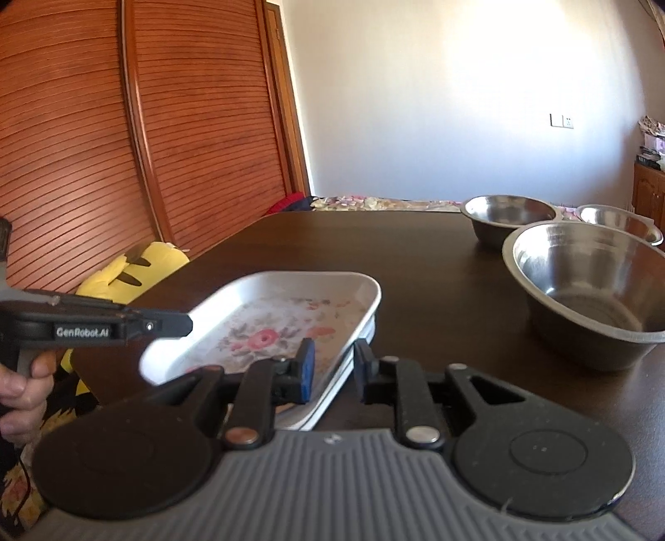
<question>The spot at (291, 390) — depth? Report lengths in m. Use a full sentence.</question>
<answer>The spot at (291, 390) has a depth from the camera of 0.090m.</answer>
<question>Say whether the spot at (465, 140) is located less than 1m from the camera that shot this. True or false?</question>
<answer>False.</answer>
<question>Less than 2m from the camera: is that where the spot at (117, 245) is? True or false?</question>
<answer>True.</answer>
